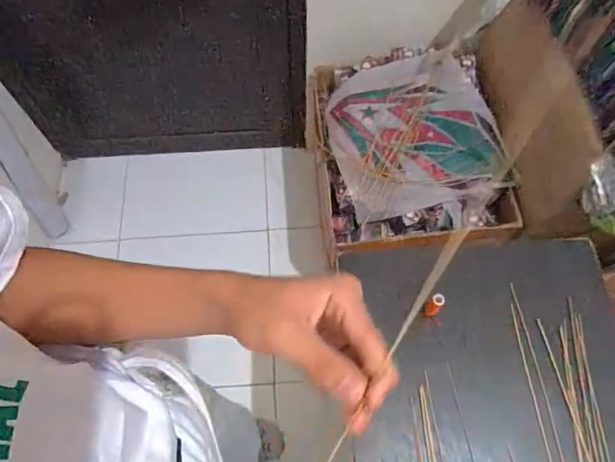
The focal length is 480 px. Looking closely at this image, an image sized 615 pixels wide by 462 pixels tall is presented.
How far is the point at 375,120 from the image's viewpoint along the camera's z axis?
120.6 cm

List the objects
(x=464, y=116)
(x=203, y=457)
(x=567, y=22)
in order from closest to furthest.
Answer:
(x=203, y=457), (x=567, y=22), (x=464, y=116)

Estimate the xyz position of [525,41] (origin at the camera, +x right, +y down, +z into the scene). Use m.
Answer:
(0.442, -0.386, 0.996)

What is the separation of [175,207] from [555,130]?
1.258 metres

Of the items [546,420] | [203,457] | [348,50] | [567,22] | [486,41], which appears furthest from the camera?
[348,50]

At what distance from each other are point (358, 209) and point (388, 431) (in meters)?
0.569

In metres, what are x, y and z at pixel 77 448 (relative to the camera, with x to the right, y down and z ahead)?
(-0.140, 0.132, 0.282)

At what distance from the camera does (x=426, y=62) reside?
1266 millimetres

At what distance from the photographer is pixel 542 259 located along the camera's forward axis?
0.759m

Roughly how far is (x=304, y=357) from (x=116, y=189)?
165.6cm

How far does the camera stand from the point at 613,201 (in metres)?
0.841

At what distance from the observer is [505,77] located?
3.479 ft

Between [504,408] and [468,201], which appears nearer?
[504,408]

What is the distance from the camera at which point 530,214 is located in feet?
3.554

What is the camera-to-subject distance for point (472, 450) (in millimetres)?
637

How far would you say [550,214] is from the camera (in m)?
1.053

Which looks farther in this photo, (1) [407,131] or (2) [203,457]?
(1) [407,131]

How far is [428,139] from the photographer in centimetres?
115.7

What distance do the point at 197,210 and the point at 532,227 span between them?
1.106m

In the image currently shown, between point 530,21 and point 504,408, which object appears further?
point 530,21

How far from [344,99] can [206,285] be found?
3.243ft

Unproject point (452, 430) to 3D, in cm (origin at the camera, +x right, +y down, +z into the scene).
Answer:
(19.7, 27.2, 65.1)

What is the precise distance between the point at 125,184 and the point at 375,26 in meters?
1.050
